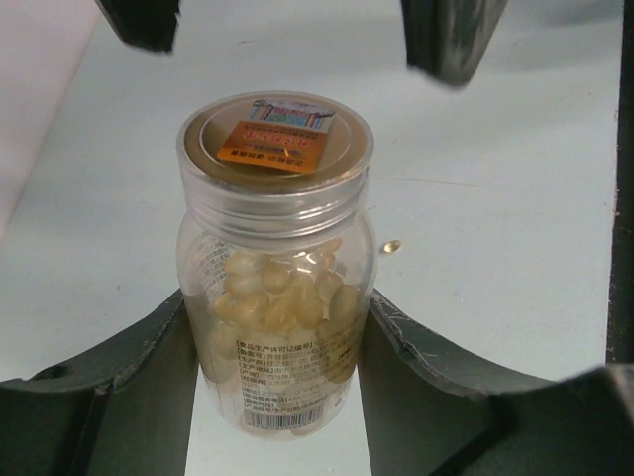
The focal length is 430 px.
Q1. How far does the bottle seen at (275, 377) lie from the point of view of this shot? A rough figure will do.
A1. About 10cm

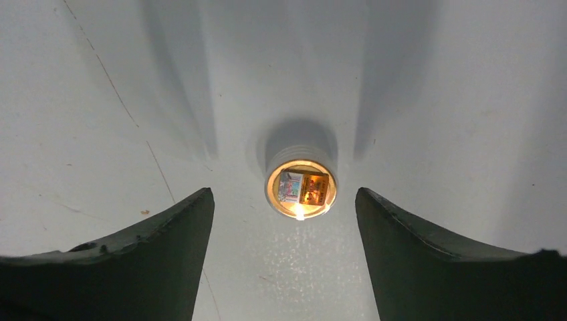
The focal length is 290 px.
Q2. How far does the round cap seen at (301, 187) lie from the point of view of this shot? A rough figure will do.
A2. About 15cm

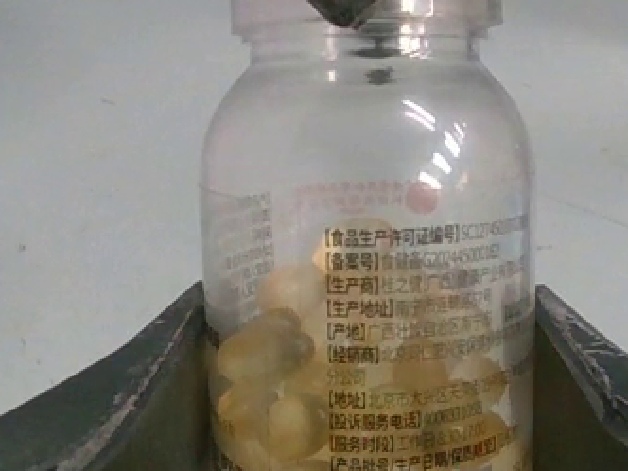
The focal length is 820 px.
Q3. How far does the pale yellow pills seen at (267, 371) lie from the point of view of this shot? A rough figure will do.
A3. About 11cm

